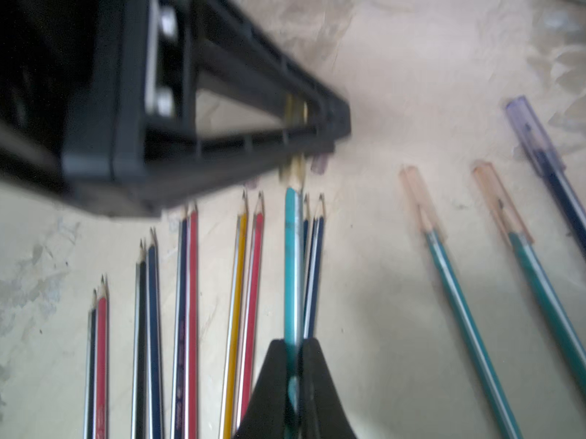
- measured depth of the teal pencil seen at 293,266 (centimetres): 10
- depth at the surface at 316,331 (centimetres): 15
- direct distance the teal pencil seen at 293,266–the surface at 316,331 (centimetres): 7
- the surface at 442,419 distance from lens (centimetres): 12
